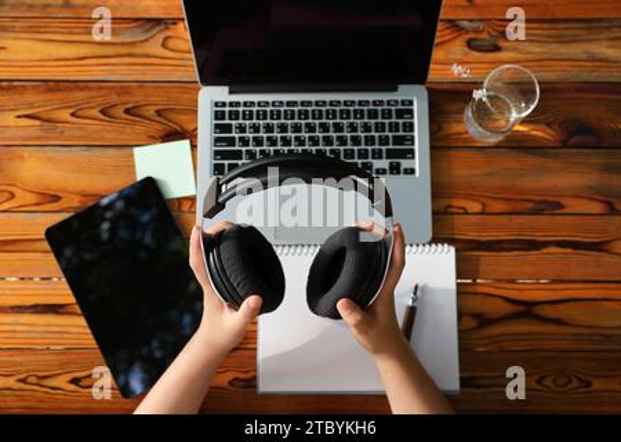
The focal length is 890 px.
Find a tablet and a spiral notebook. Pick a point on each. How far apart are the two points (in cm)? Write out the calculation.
Tablet: pixel (131, 281), depth ≈ 110.8 cm
Spiral notebook: pixel (336, 346), depth ≈ 109.5 cm
Offset across the image ≈ 26.5 cm
Depth offset = 110.8 − 109.5 = 1.3 cm
Distance = √(offset across the image² + depth offset²) = √(26.5² + 1.3²) = 26.5 cm
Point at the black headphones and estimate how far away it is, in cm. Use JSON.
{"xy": [262, 264], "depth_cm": 103.5}
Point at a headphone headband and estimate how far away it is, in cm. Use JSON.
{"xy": [289, 171], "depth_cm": 95.4}
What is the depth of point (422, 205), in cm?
110.6
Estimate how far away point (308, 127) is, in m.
1.115
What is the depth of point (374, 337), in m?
1.023
